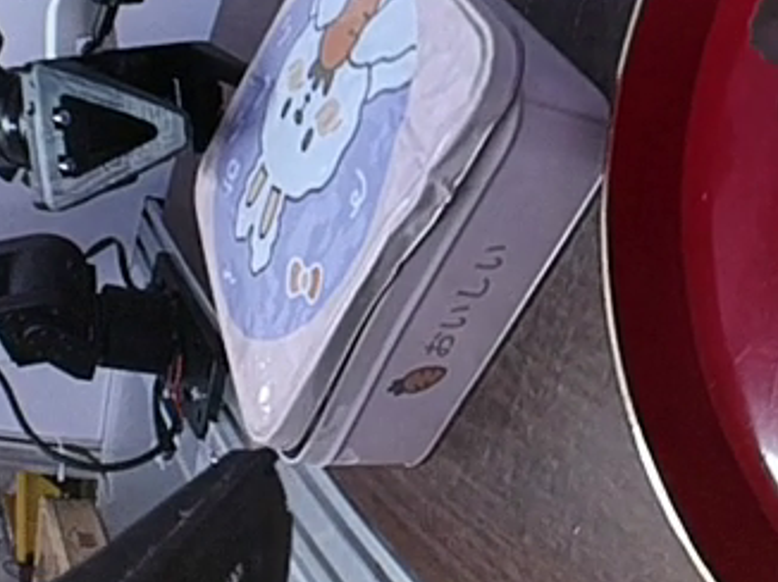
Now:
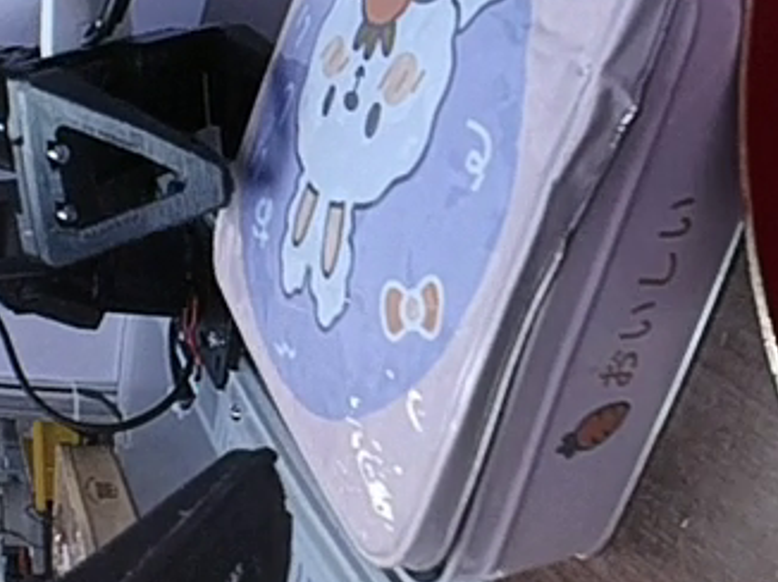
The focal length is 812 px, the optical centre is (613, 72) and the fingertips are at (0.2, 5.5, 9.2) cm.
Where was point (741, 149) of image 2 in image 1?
[600, 221]
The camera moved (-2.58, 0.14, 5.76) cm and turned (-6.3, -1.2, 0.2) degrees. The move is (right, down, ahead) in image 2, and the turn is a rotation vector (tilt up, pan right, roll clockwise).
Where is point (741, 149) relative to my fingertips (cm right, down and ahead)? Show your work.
Same point in image 1: (600, 221)
Lens distortion: small
With the camera's turn undone = (600, 221) rotated by (6.3, 1.2, -0.2) degrees = (617, 130)
Parallax in x = 617 - 741 = -124 px
Pixels from centre = 617 - 613 = 4 px
Depth = (focal length * move right - pixels from centre * move ahead) / parallax = (812 * (-2.58) - 4 * 5.76) / (-124) = (-2094.96 - 23.04) / (-124) = -2118 / (-124) = 17.1 cm
Right of the camera = (x - centre x) * depth / focal length = (741 - 613) * 17.1 / 812 = 2.7 cm
Down from the camera = (y - centre y) * depth / focal length = (149 - 72) * 17.1 / 812 = 1.6 cm
Offset = (right, down, depth) - fingertips = (2.7, 1.6, 17.1) - (0.2, 5.5, 9.2) = (2.5, -3.9, 7.9) cm
If I closed now, would that point be between the fingertips? no
